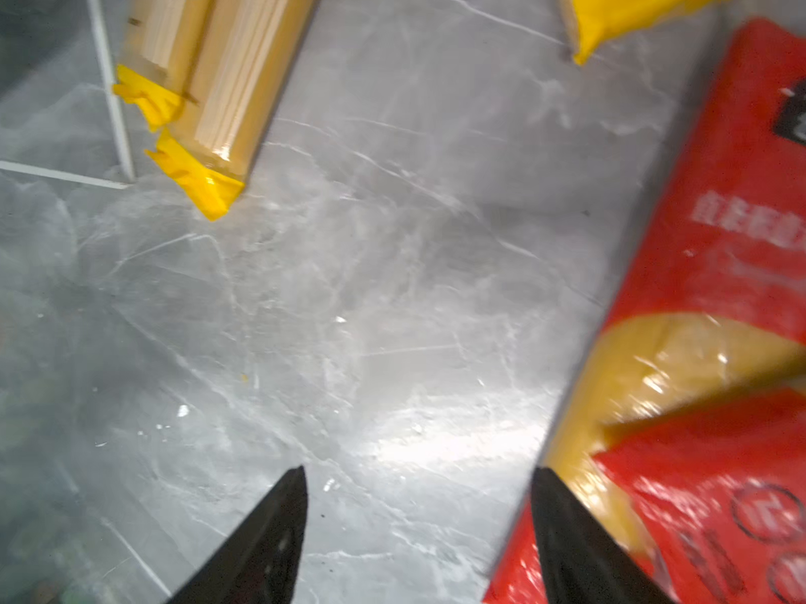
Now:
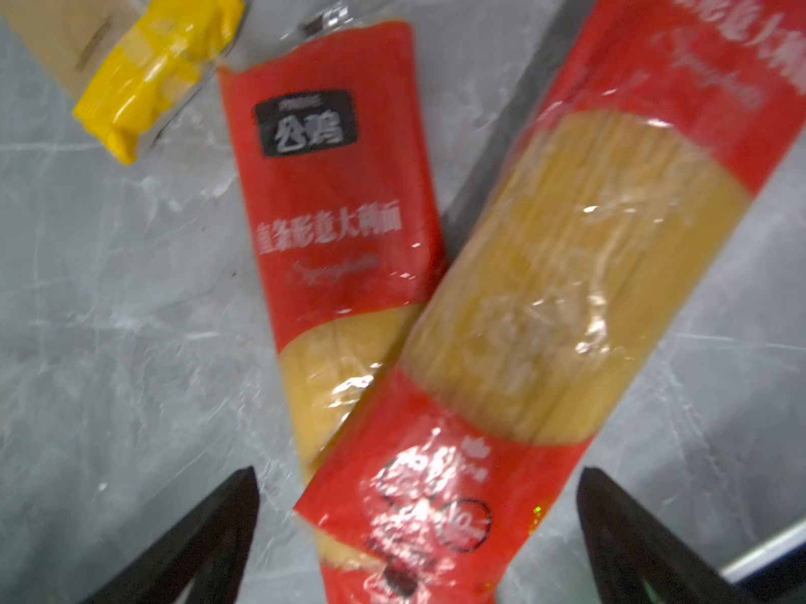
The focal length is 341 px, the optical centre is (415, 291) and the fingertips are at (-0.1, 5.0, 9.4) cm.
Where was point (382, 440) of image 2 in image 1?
[764, 460]
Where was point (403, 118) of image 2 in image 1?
out of view
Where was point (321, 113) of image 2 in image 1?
out of view
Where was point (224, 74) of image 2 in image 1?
[765, 28]
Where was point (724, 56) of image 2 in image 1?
out of view
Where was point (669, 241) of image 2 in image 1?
out of view
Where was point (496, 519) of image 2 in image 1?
out of view
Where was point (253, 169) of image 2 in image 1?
[750, 137]
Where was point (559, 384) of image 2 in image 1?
out of view
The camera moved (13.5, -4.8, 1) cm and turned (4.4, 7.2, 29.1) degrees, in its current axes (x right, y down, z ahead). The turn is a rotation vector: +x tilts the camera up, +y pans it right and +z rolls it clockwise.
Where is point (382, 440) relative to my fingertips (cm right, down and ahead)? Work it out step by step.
Same point in image 1: (764, 460)
Lens distortion: small
Without the rotation = (764, 460) rotated by (-4.4, -7.2, -29.1) degrees = (731, 305)
Disparity in x = 731 - 382 = 349 px
Pixels from centre = 731 - 415 = 316 px
Depth = (focal length * move right - pixels from centre * move ahead) / disparity = (341 * 13.5 - 316 * 1) / 349 = (4603.5 - 316) / 349 = 4287.5 / 349 = 12.3 cm
Right of the camera ≈ -1.2 cm
Down from the camera ≈ 5.1 cm
Offset = (right, down, depth) - fingertips = (-1.2, 5.1, 12.3) - (-0.1, 5.0, 9.4) = (-1.1, 0.1, 2.9) cm
Would closing now pinch that exact spot? no
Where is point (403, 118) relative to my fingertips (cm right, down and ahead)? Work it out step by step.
Same point in image 1: out of view, so can't triangulate
Depth ≈ 13.5 cm
Right of the camera ≈ -0.5 cm
Down from the camera ≈ -6.5 cm
Offset = (right, down, depth) - fingertips = (-0.5, -6.5, 13.5) - (-0.1, 5.0, 9.4) = (-0.4, -11.5, 4.1) cm
Would closing now pinch that exact spot? no
